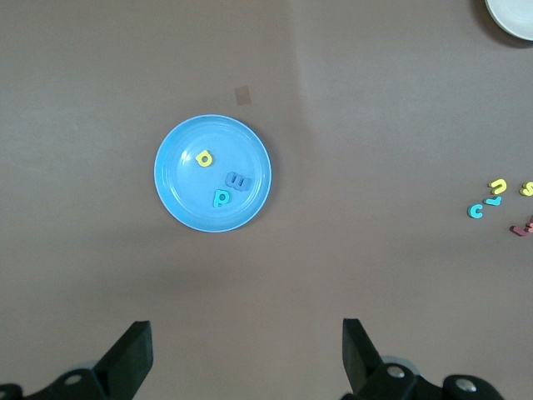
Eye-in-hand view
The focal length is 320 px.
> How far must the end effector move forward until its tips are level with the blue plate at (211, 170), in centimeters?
Still 40.6 cm.
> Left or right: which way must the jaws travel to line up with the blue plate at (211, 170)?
For the blue plate at (211, 170), it's left.
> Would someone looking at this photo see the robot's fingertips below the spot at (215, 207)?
Yes.
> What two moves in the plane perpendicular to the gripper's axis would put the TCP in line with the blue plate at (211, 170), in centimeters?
Go 9.0 cm to the left and 8.5 cm up.
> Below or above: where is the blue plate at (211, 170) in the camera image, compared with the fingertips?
In the camera image, the blue plate at (211, 170) is above the fingertips.
